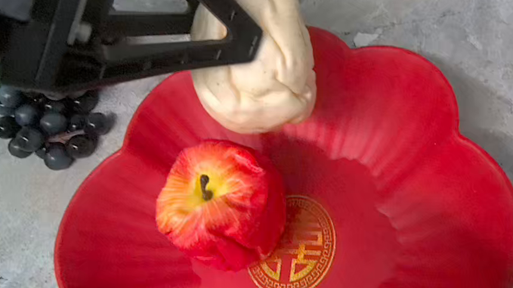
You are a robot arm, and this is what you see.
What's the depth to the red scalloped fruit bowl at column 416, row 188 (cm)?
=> approximately 24 cm
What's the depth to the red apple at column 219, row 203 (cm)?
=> approximately 21 cm
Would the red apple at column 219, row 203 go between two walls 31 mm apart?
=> no
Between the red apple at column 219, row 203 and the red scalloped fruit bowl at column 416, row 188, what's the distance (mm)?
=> approximately 115 mm
